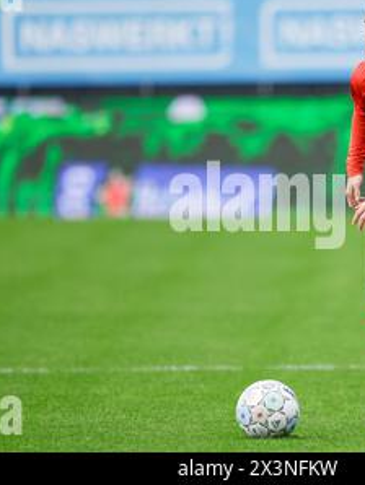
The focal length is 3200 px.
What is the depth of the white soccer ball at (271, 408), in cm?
1656.2
